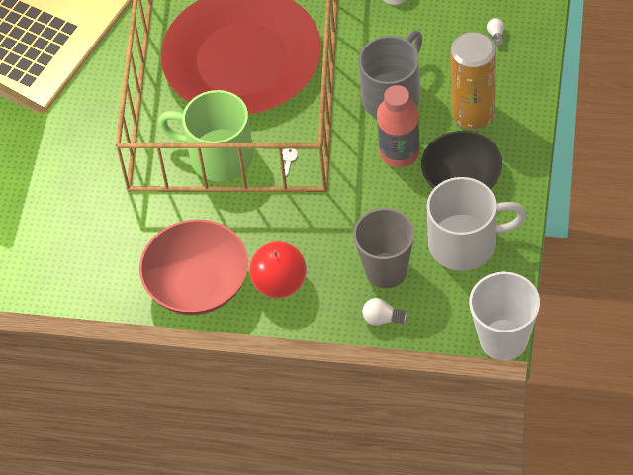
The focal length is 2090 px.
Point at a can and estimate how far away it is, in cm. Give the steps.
Position in the image: (473, 80)
Edges: (451, 80), (494, 80)
Apparent size = 494 − 451 = 43 px
Actual size ≈ 5.1 cm
Distance from the camera = focal length × actual size ÷ apparent size = 2090 × 5.1 ÷ 43 = 247.9 cm
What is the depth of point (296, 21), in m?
2.681
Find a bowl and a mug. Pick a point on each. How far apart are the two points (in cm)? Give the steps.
Bowl: pixel (462, 158), depth ≈ 256.1 cm
Mug: pixel (390, 68), depth ≈ 263.2 cm
Offset across the image ≈ 14.5 cm
Depth offset = 263.2 − 256.1 = 7.1 cm
Total distance = √(offset across the image² + depth offset²) = √(14.5² + 7.1²) = 16.1 cm
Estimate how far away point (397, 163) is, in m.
2.558
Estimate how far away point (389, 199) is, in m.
2.540
